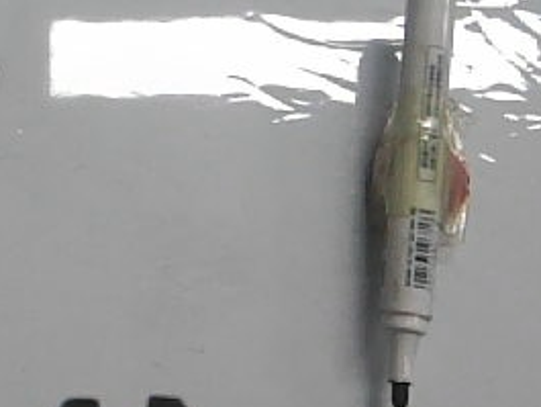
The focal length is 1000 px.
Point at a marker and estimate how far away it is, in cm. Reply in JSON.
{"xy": [415, 154], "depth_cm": 30.0}
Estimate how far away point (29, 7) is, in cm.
32.8
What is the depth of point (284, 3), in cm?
34.2
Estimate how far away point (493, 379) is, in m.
0.305
